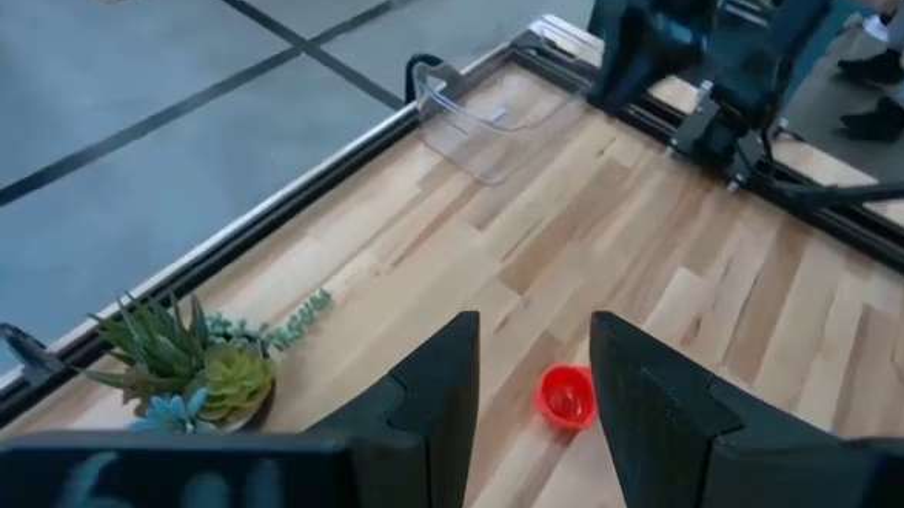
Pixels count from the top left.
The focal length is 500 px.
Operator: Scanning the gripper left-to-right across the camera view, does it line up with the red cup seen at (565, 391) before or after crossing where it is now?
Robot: after
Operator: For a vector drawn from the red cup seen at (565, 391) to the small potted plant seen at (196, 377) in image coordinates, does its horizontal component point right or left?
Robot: left
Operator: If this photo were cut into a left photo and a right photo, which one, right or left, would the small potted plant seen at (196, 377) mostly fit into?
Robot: left
